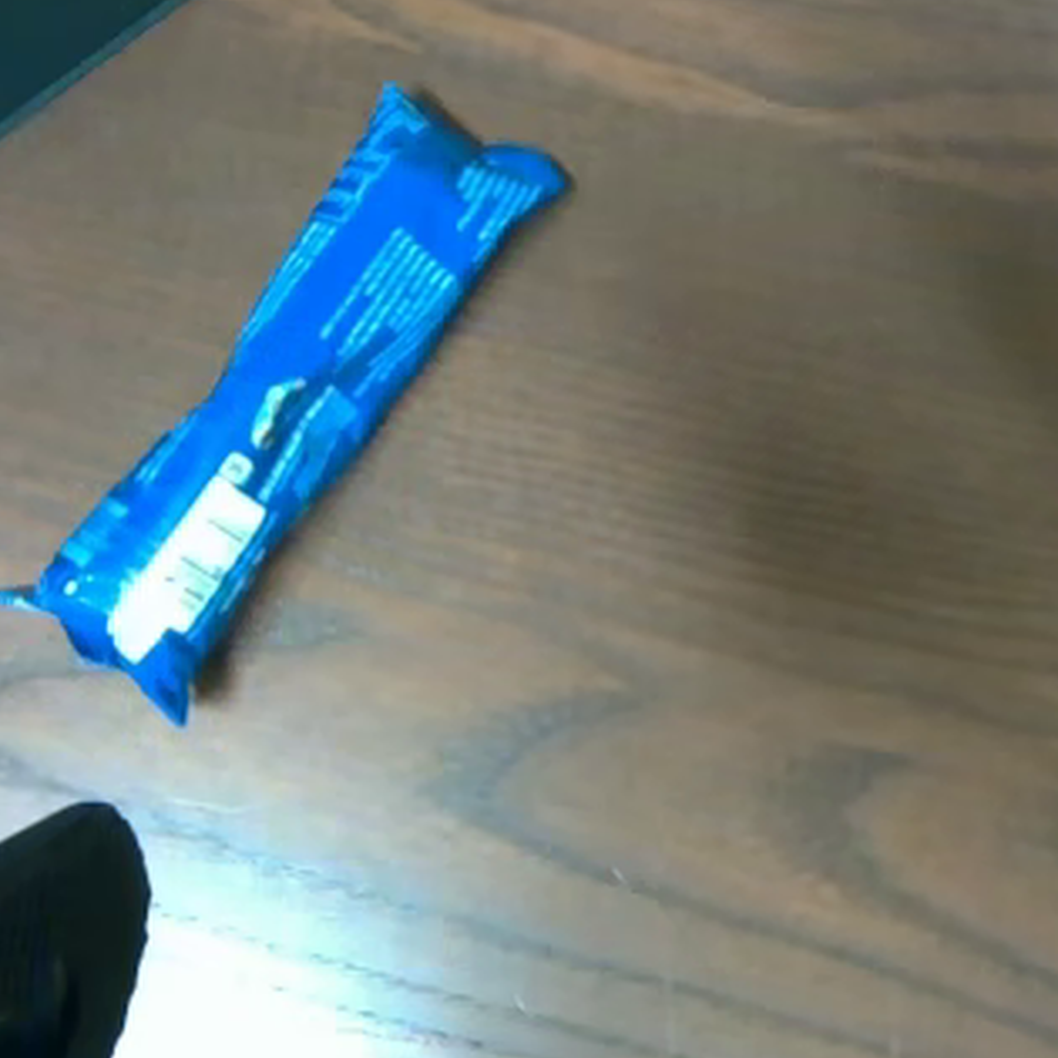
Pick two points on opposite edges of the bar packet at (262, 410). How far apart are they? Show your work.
Physical span ≈ 16.8 cm
Endpoints: (85, 658), (463, 131)
Span in the image = √((463 − 85)² + (658 − 131)²) = 649 px
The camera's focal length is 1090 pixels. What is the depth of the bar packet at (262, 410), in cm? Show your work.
Depth = focal length × physical span / span in the image = 1090 × 16.8 / 649 = 28.2 cm
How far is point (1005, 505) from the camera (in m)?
0.328
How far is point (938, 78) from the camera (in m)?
0.359
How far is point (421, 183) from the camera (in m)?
0.285
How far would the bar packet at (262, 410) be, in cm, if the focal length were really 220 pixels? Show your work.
Depth = focal length × physical span / span in the image = 220 × 16.8 / 649 = 5.7 cm
